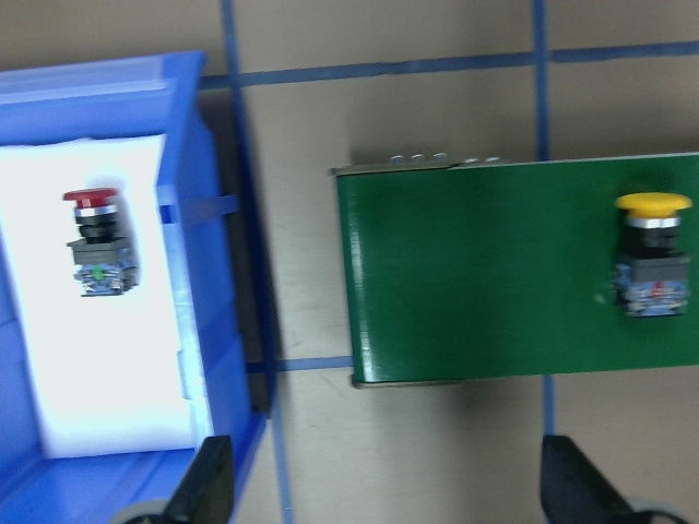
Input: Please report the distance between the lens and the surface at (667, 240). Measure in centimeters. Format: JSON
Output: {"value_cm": 32.0}
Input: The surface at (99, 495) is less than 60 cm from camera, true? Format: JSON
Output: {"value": true}
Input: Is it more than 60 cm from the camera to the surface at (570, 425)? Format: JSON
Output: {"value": false}
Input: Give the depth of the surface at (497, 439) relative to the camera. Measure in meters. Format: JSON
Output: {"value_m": 0.439}
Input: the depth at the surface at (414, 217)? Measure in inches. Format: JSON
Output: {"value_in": 13.3}
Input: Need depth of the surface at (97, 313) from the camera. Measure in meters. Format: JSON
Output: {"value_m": 0.409}
